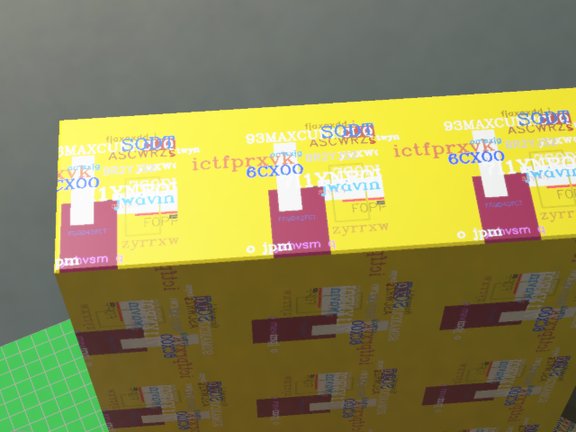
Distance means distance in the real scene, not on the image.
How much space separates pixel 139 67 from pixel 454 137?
49.1 centimetres

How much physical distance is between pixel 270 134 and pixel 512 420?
6.87 inches

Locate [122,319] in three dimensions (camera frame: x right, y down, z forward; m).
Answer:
(-0.052, 0.033, 0.369)

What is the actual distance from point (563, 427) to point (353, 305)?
205 mm

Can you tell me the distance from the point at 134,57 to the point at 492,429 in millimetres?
439

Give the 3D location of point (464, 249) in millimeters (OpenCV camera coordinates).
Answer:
(53, 10, 349)

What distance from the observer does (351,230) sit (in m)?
0.348

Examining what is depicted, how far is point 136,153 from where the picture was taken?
0.364 meters

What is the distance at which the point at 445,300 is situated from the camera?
0.375 metres

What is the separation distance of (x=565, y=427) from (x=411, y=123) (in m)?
0.225

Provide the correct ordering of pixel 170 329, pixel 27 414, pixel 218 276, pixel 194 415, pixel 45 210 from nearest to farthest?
pixel 218 276
pixel 170 329
pixel 194 415
pixel 27 414
pixel 45 210

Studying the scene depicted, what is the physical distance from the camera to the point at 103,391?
412 mm

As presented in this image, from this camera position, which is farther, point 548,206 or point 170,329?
point 170,329

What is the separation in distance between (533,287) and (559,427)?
0.610ft

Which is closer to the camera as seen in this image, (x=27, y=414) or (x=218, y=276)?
(x=218, y=276)

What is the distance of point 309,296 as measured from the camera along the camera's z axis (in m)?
0.365

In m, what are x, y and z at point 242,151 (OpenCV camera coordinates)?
(-0.014, -0.020, 0.364)

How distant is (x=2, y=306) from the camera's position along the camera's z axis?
98.9 centimetres

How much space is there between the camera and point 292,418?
17.59 inches

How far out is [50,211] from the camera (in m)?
0.913

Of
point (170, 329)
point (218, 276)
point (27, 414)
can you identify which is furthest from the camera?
point (27, 414)

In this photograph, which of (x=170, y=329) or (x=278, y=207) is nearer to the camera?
(x=278, y=207)

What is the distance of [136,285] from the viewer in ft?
1.152
